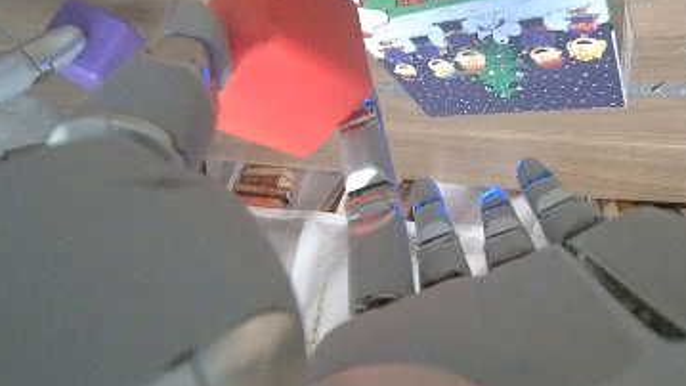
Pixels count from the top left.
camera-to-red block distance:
13.1cm.
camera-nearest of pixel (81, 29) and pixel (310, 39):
Pixel (310, 39).
